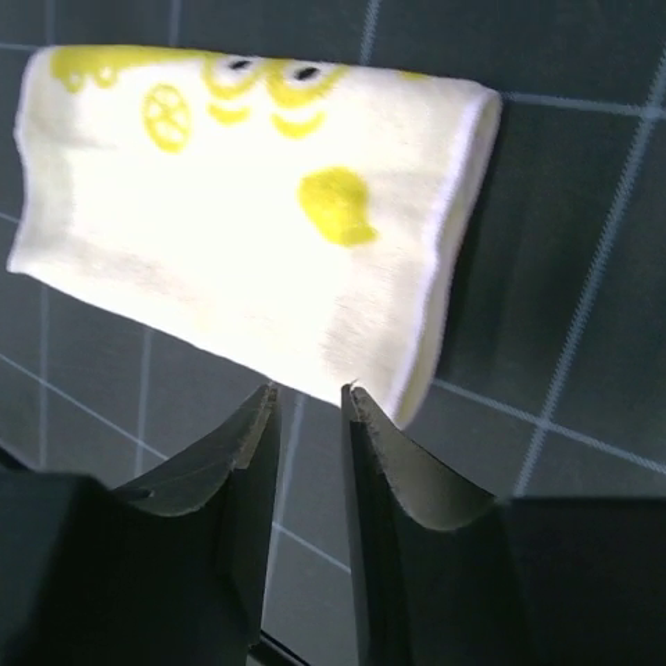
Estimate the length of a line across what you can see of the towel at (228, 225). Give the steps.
Real span ≈ 12.9 cm
Endpoints: (198, 346), (271, 60)
Span in the image = √((271 − 198)² + (346 − 60)²) = 295 px
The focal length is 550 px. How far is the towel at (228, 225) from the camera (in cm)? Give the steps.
Depth = focal length × real span / span in the image = 550 × 12.9 / 295 = 24.1 cm
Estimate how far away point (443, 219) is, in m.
0.19
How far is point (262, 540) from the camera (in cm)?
11.4
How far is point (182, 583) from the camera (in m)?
0.06
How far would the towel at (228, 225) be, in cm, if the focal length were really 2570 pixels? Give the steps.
Depth = focal length × real span / span in the image = 2570 × 12.9 / 295 = 112.4 cm
